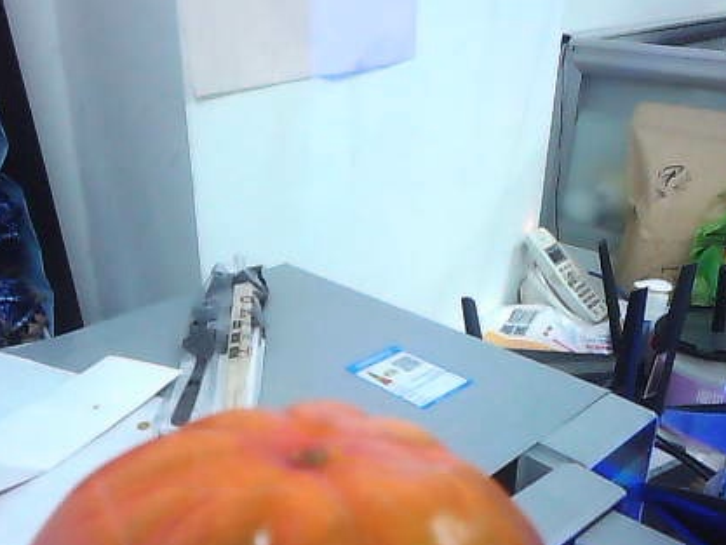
The estimated depth of the point at (141, 54) from the camera is 26.7 inches.
In the comparison between the point at (110, 408) and the point at (688, 458), the closer to the camera is the point at (110, 408).
The distance between the lens and the point at (40, 180) is 24.9 inches.
Seen from the camera, the point at (127, 437) lies at a depth of 15.5 inches.
The actual distance between the point at (688, 458) and the point at (655, 329) is close to 5.9 inches.
The image puts the point at (495, 262) at a depth of 43.6 inches.
